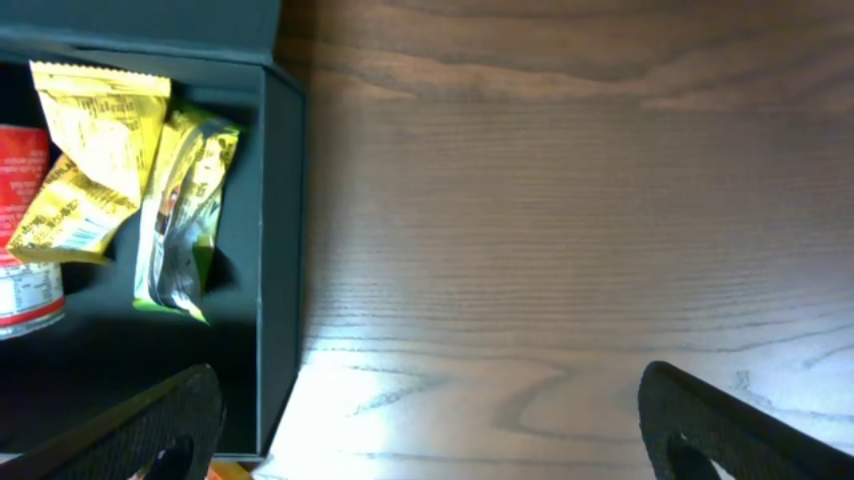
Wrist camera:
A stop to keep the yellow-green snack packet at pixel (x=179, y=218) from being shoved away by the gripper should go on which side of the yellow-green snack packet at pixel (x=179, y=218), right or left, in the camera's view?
Left

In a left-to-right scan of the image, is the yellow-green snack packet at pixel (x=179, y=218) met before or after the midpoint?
Before

